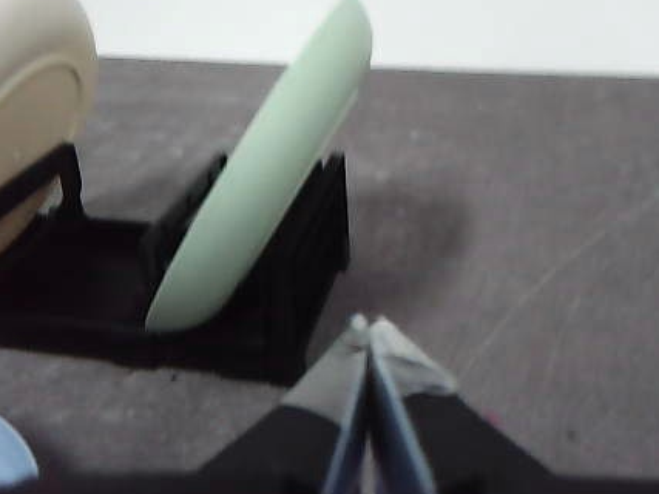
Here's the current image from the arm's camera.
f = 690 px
**Need the camera-distance difference: the spot at (x=488, y=207) minus the spot at (x=633, y=287).**
The gap is 0.091 meters.

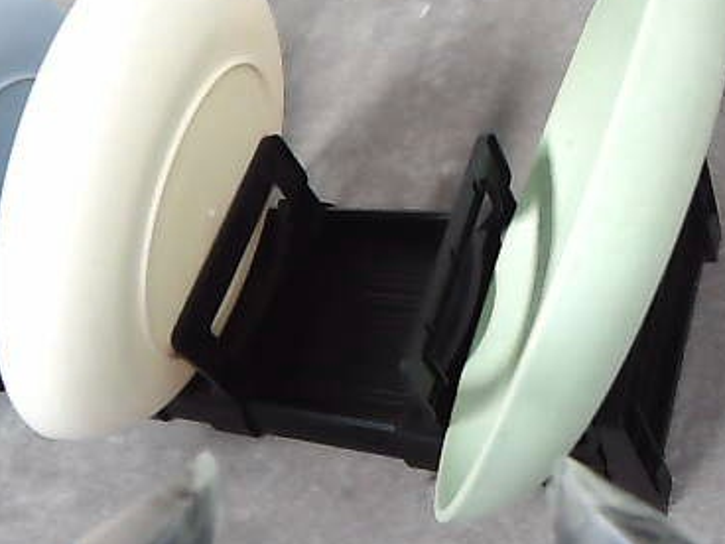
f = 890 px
**Need the camera-distance difference: the spot at (x=410, y=243) minus the spot at (x=113, y=202).**
The gap is 0.136 meters.

